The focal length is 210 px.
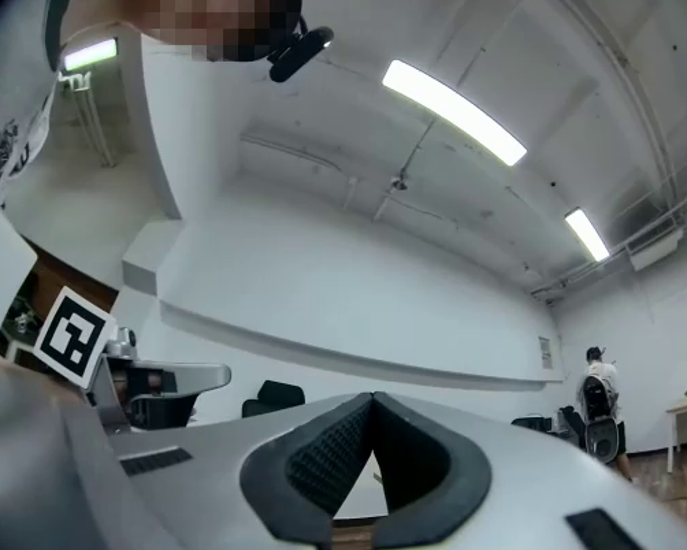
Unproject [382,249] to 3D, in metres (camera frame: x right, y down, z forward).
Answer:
(0.434, -0.289, 2.283)

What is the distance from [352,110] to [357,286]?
5.607 ft

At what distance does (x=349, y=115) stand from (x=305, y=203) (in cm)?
102.6

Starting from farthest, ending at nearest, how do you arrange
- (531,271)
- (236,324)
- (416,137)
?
(531,271) > (416,137) > (236,324)

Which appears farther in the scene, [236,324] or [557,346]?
[557,346]

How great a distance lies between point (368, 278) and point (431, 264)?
922 mm

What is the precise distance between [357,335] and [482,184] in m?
2.161

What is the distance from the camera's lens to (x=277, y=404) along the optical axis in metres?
1.335

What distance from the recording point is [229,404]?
1.318 meters

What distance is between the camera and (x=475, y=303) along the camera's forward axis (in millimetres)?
2310

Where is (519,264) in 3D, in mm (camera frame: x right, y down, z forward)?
(2475, -189, 2309)

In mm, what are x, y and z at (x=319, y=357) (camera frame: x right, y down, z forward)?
(-216, 702, 1683)

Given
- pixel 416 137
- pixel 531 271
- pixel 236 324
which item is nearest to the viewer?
pixel 236 324

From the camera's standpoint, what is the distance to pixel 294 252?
1966 millimetres

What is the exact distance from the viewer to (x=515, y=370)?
77.42 inches

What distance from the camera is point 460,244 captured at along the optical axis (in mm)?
2514

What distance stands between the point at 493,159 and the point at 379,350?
2120mm

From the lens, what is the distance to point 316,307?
1.762m

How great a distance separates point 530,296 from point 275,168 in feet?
14.642

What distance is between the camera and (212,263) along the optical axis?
5.577 ft

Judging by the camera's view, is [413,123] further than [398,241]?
No

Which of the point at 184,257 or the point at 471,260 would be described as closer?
the point at 184,257

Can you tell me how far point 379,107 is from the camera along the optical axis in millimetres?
1624
